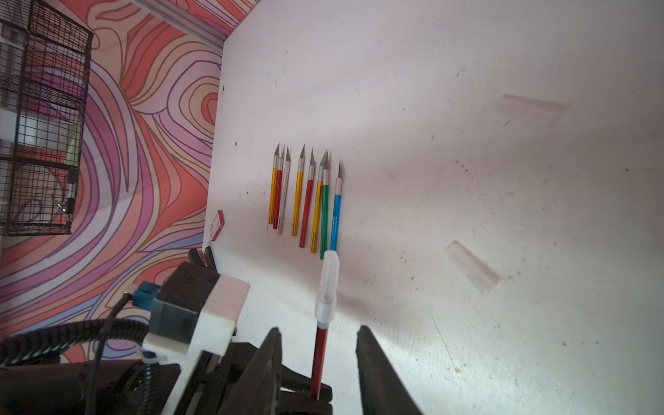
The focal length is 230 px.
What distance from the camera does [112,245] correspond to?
57.5 centimetres

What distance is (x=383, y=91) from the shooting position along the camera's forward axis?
27.6 cm

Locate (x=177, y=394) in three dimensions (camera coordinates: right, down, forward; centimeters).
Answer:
(-9.4, 11.5, 15.3)

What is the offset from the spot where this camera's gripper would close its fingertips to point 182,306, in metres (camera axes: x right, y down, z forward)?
(-0.077, 0.000, 0.032)

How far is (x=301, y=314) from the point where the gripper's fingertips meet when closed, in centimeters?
26.4

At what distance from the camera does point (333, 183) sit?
0.320 metres

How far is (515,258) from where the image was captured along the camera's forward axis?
177 millimetres

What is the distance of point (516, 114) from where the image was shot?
0.604 ft

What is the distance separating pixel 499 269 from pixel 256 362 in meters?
0.196

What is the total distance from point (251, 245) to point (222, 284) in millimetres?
325

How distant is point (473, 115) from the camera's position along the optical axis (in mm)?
206

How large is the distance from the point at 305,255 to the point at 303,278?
32 mm

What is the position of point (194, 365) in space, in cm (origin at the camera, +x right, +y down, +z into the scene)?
(-7.9, 9.2, 14.5)

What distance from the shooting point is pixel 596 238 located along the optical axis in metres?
0.150

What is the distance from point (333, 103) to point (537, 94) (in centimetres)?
22.3

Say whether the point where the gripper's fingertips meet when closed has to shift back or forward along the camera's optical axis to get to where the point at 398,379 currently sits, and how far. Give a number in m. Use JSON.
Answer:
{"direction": "back", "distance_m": 0.028}

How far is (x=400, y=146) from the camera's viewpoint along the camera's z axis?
25.3 centimetres

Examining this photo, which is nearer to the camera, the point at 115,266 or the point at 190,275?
the point at 190,275

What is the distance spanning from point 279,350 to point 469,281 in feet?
0.598

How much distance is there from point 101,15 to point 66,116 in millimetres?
266

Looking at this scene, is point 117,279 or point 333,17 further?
point 117,279

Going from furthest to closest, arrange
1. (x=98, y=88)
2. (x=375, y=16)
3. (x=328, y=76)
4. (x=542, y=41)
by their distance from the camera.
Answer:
(x=98, y=88)
(x=328, y=76)
(x=375, y=16)
(x=542, y=41)

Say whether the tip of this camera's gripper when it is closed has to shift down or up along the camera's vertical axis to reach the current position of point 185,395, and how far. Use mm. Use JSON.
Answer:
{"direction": "down", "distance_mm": 69}

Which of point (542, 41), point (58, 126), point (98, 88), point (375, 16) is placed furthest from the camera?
point (98, 88)

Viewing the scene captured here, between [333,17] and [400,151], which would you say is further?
[333,17]

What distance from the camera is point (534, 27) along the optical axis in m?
0.181

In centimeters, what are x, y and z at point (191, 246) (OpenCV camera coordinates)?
(-38.5, 10.7, 69.2)
